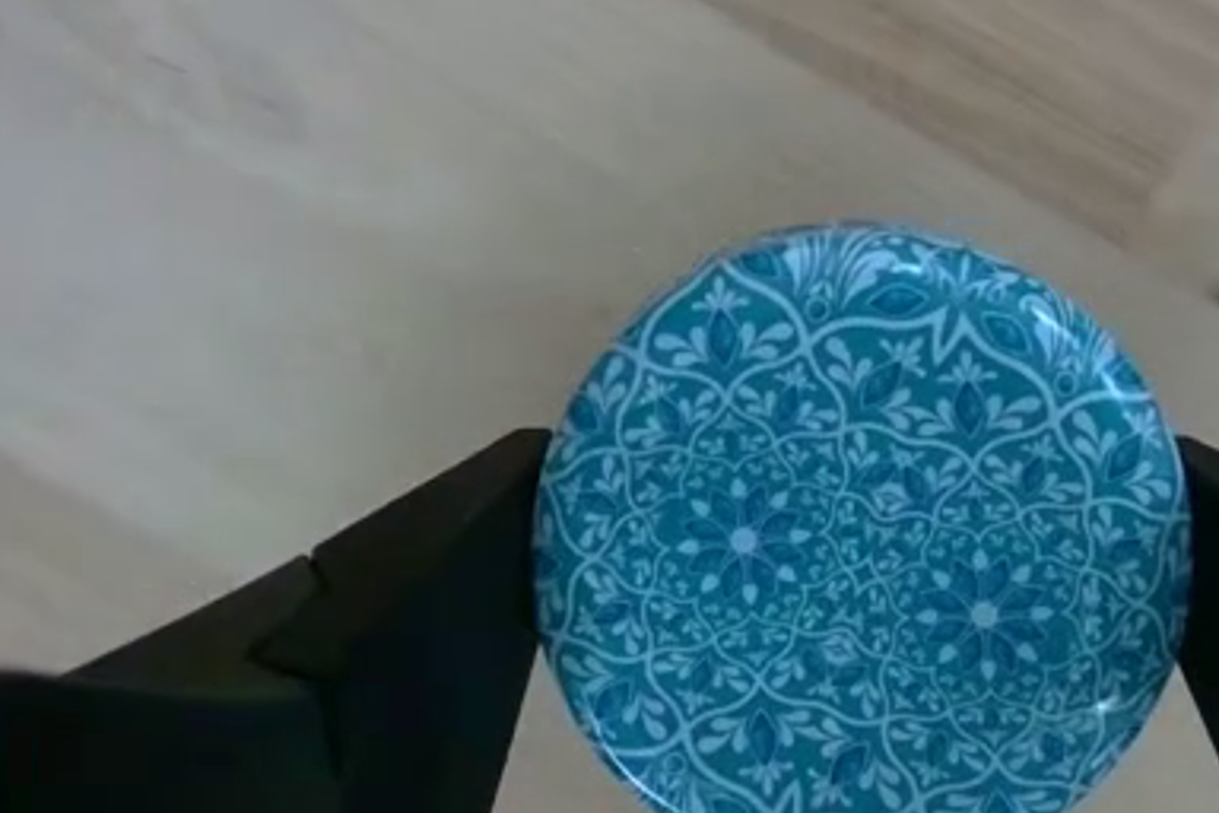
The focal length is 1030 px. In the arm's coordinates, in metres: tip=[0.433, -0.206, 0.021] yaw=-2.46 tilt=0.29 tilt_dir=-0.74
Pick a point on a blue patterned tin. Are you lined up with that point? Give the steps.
Blue patterned tin: at (861, 538)
Spot straight below the gripper: (847, 478)
Error right in the image ≈ 0.001 m
Error up in the image ≈ -0.001 m
Image right, in the arm's axes = (cos(yaw), sin(yaw)) = (cos(-2.46), sin(-2.46)) = (-0.777, -0.630)
Image up, in the arm's axes = (-sin(yaw), cos(yaw)) = (0.630, -0.777)
Move = error right * image right + error up * image up = 0.001 * (-0.777, -0.630) + (-0.001) * (0.630, -0.777) = (-0.001, 0.000) m
Target = tip + move = (0.433, -0.206) + (-0.001, 0.000) = (0.432, -0.206) m
Length of the move = sqrt((-0.001)^2 + 0.000^2) = 0.001 m
Lined up (within 0.02 m)? 0.001 < 0.02, so yes
